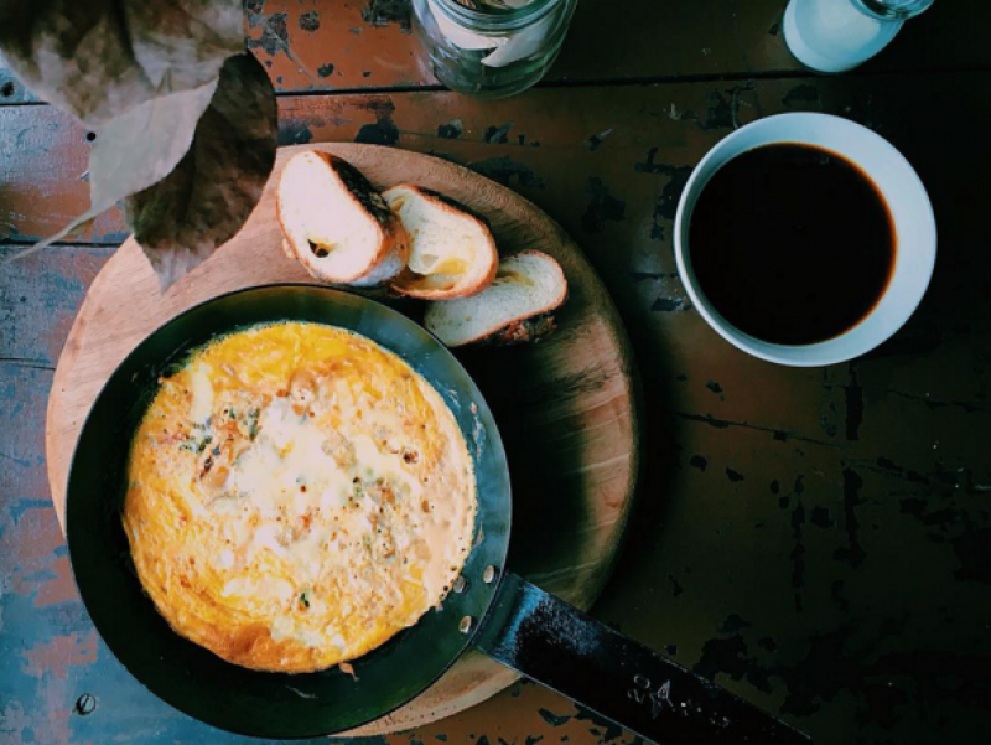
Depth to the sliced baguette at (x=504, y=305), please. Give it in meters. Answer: 0.574 metres
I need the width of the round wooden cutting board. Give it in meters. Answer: 0.266 metres
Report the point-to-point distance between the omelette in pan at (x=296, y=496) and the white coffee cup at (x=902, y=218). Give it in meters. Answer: 0.301 metres
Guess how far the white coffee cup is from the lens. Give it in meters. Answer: 0.568 metres
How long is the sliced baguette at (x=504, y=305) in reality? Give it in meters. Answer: 0.064 metres
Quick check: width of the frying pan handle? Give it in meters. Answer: 0.032 metres
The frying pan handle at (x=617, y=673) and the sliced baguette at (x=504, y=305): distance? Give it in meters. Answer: 0.170 metres
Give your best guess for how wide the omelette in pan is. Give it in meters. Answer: 0.157 metres
